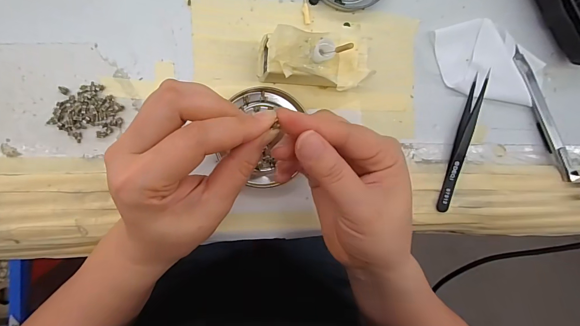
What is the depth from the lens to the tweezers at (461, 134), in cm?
28.0
